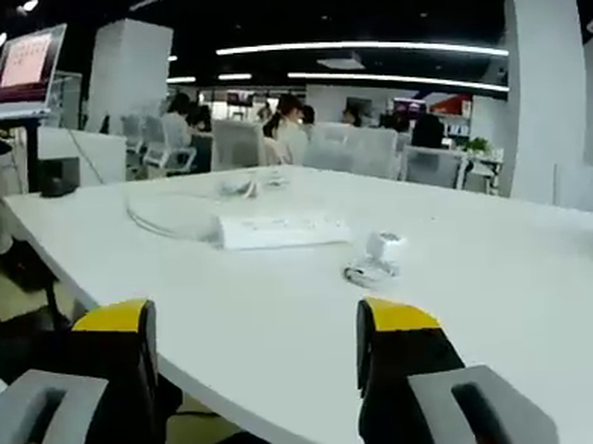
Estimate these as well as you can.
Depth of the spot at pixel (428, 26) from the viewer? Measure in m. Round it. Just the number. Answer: 3.70
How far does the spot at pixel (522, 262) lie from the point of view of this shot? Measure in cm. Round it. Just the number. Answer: 44
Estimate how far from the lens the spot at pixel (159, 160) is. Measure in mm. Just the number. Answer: 3233
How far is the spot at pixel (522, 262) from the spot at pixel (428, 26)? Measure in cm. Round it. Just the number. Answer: 459
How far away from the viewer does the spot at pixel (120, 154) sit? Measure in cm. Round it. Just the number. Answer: 216
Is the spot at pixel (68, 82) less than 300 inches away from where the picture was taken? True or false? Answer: true
